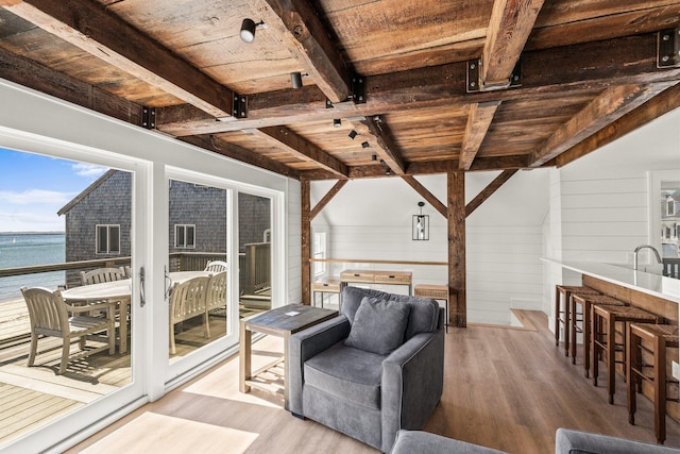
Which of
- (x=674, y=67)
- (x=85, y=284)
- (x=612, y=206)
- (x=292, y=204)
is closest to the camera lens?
(x=674, y=67)

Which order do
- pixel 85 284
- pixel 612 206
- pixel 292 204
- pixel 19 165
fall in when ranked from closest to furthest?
pixel 19 165
pixel 85 284
pixel 612 206
pixel 292 204

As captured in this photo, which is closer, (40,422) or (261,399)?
(40,422)

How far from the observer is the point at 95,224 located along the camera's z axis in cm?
246

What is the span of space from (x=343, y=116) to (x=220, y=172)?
185 cm

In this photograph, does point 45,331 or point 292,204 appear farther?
point 292,204

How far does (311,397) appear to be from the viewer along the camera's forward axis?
239cm

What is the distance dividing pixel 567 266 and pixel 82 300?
174 inches

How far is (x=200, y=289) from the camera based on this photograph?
11.7ft

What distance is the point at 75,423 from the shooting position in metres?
2.24

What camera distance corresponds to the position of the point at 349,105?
2.12 meters

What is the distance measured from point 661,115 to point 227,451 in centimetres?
377

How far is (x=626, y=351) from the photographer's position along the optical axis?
2.52m

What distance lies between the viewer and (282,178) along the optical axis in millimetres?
4957

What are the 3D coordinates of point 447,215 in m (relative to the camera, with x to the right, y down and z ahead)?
(1.54, -0.17, 4.72)

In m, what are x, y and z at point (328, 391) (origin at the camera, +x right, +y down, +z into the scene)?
(-0.08, 1.13, 2.27)

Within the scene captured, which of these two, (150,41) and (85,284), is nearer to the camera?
(150,41)

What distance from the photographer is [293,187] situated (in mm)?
5320

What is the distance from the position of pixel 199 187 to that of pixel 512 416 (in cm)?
347

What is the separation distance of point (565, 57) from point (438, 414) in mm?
2500

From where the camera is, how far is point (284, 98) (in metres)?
2.25

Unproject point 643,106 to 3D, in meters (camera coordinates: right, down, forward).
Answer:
(2.33, -0.92, 2.54)

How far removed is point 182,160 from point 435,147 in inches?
107
